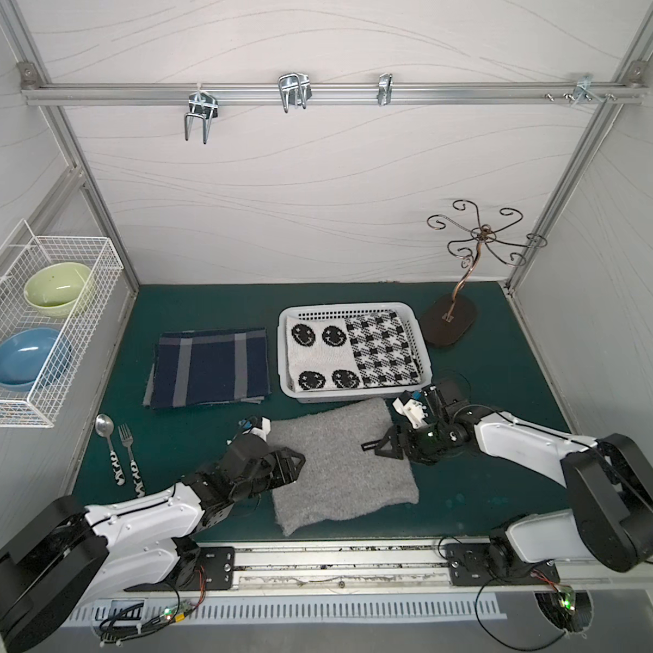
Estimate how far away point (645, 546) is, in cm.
43.0
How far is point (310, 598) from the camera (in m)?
0.722
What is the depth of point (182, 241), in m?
1.137
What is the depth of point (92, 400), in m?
1.036
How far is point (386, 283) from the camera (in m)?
1.263
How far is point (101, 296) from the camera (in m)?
0.744
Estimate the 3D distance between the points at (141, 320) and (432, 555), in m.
0.950
